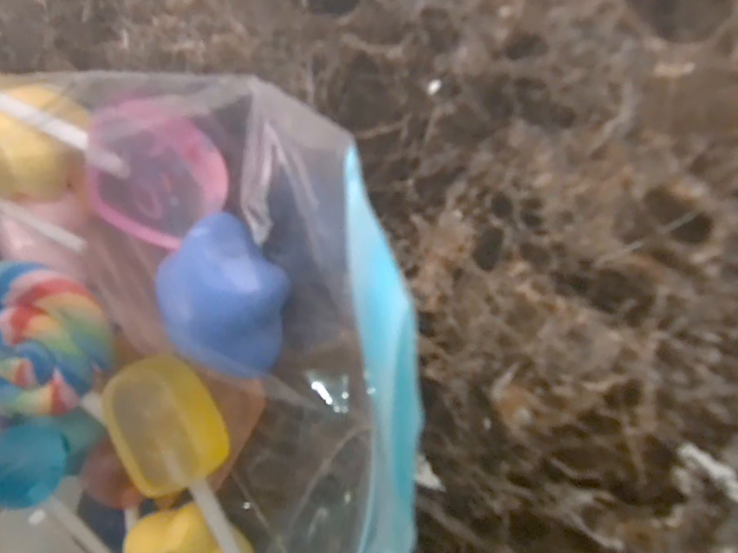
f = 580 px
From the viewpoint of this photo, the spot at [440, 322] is 8 centimetres away.
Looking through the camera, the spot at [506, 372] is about 8 centimetres away.
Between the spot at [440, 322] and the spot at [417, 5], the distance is 4 centimetres.
